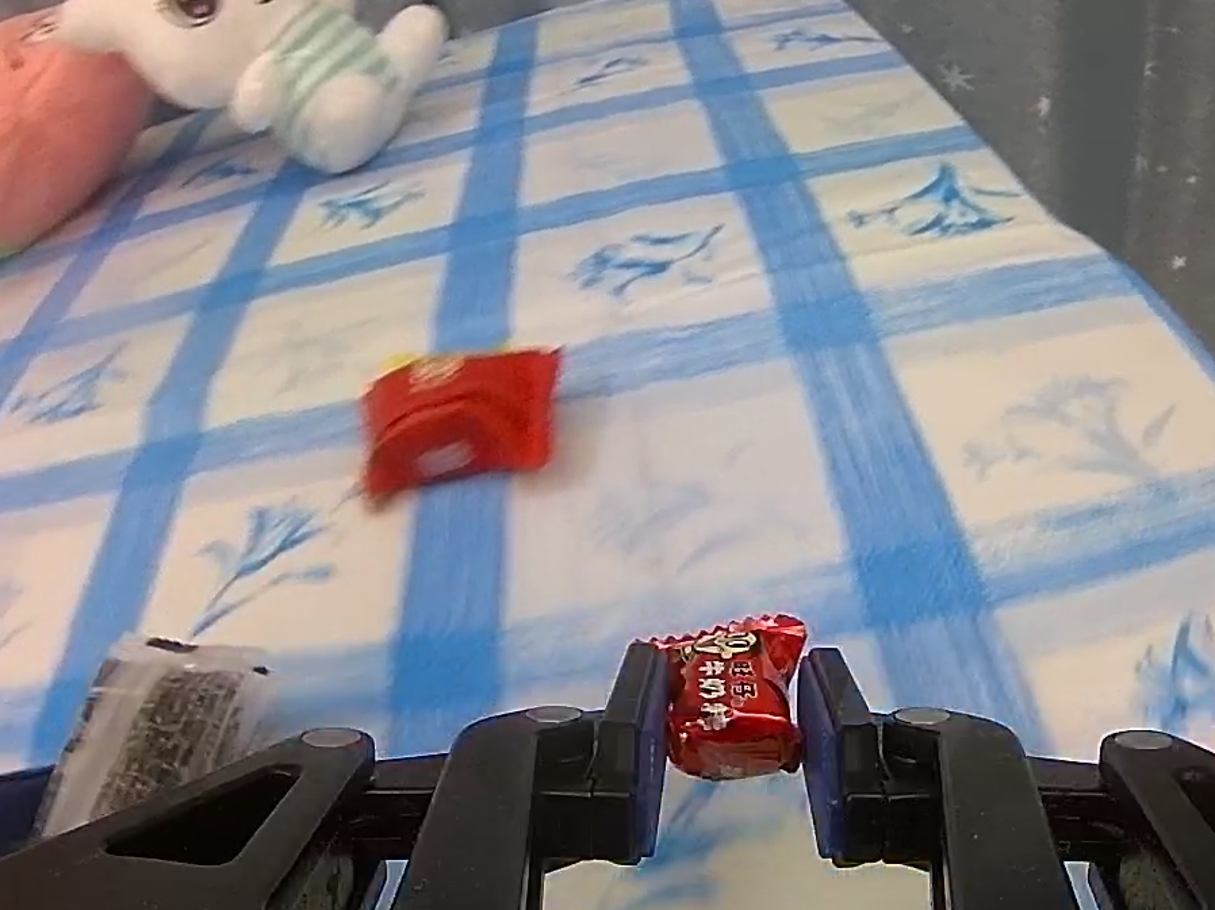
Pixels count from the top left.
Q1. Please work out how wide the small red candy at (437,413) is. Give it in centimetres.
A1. Approximately 3.5 centimetres.

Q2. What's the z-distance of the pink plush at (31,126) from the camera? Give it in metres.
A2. Approximately 0.431 metres.

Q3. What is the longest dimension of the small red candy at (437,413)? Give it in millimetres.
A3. Approximately 55 millimetres.

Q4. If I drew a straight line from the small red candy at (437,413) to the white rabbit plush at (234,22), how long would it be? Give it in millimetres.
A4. Approximately 284 millimetres.

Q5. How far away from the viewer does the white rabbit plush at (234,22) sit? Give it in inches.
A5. Approximately 16.3 inches.

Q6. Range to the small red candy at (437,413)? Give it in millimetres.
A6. Approximately 272 millimetres.

